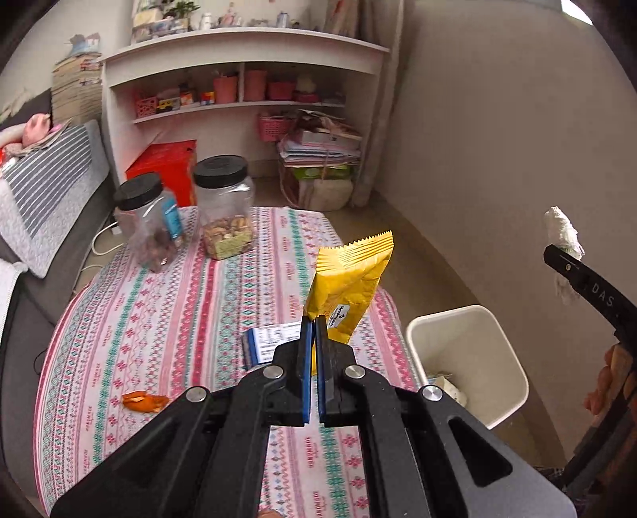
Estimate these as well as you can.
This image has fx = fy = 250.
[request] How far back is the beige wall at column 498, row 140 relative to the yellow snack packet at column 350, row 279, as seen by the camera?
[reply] 366 millimeters
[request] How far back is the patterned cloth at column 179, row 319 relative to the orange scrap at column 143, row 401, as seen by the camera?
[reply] 116 millimeters
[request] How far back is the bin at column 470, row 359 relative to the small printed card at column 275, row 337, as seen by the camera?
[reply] 114 millimeters
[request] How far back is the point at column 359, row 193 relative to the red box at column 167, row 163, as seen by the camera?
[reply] 305 millimeters
